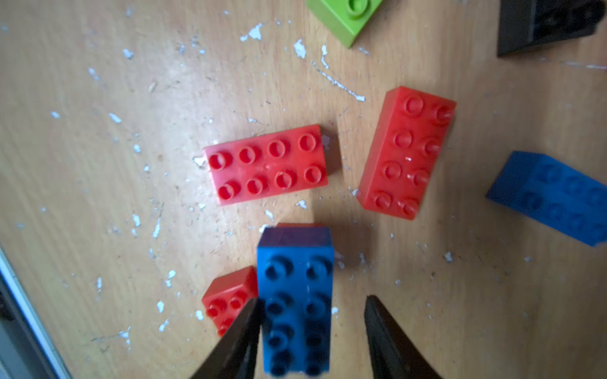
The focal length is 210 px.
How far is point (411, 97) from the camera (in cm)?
10.3
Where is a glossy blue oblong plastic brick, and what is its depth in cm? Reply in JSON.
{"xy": [295, 272], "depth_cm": 8.6}
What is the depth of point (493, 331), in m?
0.17
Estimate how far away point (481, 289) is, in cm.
15.7
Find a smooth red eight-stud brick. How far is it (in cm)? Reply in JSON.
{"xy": [267, 164], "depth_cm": 11.4}
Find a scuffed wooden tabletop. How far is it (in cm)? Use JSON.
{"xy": [99, 147], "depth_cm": 13.1}
